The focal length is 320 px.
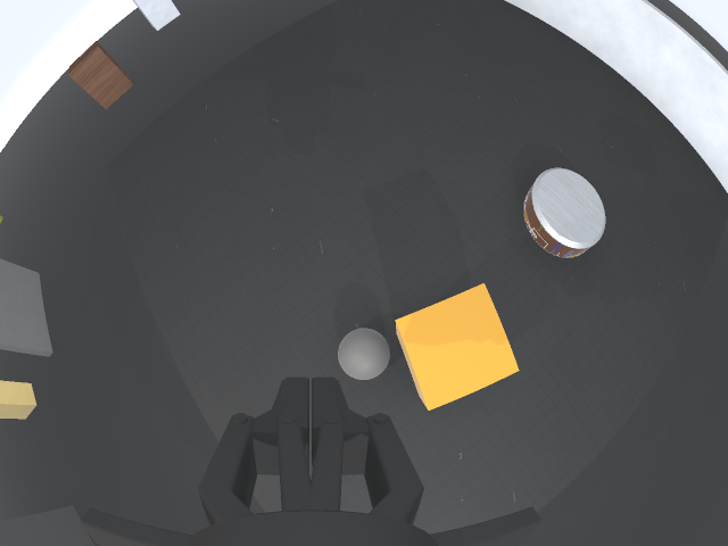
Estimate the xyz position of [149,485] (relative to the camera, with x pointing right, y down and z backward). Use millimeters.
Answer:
(-786, 827, -851)

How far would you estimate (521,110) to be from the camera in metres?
0.34

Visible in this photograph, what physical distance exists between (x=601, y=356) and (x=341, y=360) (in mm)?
252

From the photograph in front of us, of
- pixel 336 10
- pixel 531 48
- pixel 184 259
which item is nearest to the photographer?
pixel 184 259

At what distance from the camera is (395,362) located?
27.7cm

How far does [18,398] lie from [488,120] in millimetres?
2164

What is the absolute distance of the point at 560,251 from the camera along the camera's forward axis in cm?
27.0

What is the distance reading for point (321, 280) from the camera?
0.30 meters

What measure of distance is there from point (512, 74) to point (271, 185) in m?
0.35

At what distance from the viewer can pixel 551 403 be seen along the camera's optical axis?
24.9 centimetres

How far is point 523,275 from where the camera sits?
11.17 inches

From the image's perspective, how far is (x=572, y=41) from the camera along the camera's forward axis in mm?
368

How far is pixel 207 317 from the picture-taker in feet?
1.01

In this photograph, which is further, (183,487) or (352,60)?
(183,487)

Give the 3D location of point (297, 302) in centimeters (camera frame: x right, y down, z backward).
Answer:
(-6.3, 2.8, -30.1)

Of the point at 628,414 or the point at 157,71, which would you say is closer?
the point at 628,414

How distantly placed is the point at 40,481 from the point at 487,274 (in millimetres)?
2283
